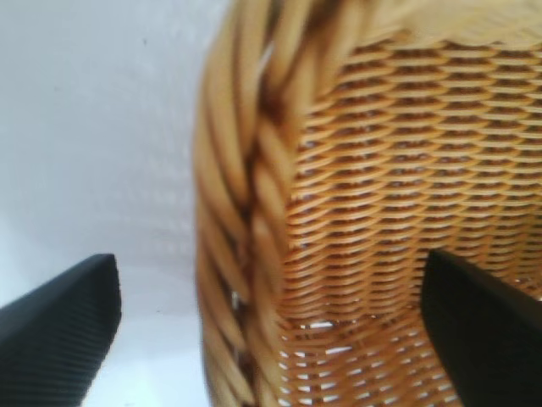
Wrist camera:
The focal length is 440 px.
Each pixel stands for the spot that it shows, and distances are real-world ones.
measured distance pixel (x=104, y=377) to pixel (x=514, y=299)	0.166 m
pixel (x=104, y=377) z-depth	0.188 m
pixel (x=514, y=299) camera depth	0.091 m
d(pixel (x=286, y=309), pixel (x=420, y=340))	0.062 m
distance pixel (x=57, y=307) to pixel (x=290, y=100)	0.088 m
sensor-to-pixel (x=290, y=100) distance	0.141 m
estimated depth of pixel (x=420, y=340)	0.193 m
pixel (x=96, y=106) vs pixel (x=57, y=307) depth delta	0.050 m
